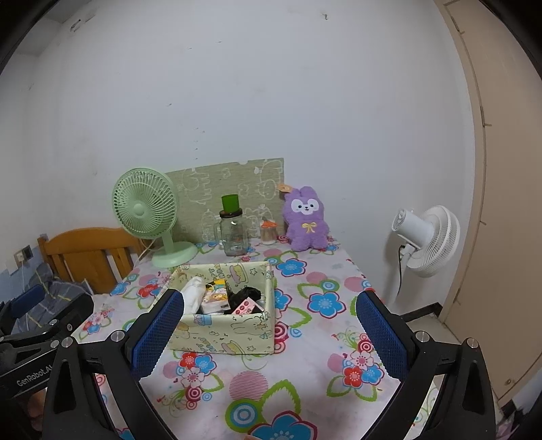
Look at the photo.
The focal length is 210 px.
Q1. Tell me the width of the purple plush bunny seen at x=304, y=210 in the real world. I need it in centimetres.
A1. approx. 11.8 cm

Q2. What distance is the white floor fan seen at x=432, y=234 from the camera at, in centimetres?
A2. approx. 59.2 cm

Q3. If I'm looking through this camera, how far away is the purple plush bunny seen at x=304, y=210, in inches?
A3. approx. 25.6 in

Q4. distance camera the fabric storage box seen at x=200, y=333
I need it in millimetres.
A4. approx. 281 mm

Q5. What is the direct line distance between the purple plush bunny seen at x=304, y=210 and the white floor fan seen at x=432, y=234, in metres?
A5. approx. 0.494 m

